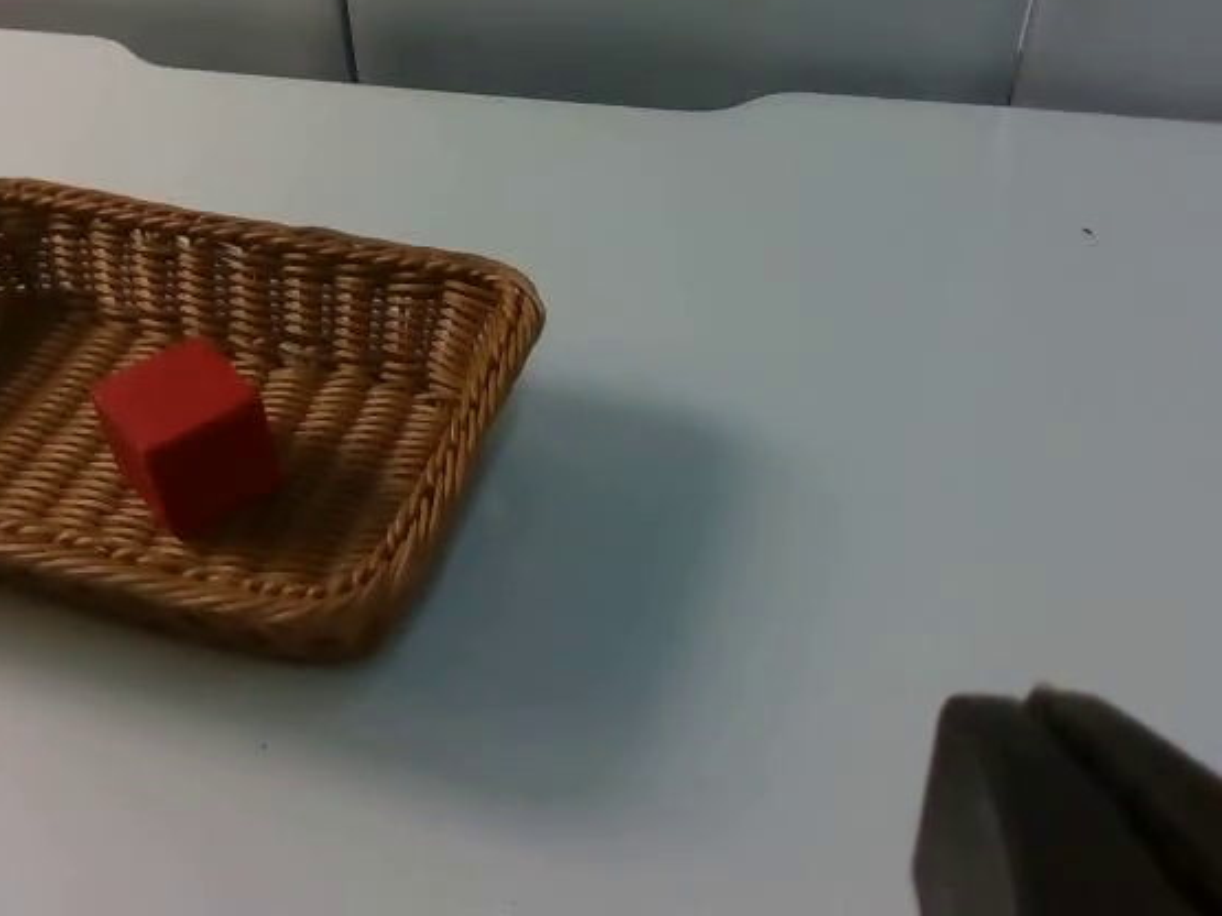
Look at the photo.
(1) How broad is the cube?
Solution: roughly 6 centimetres
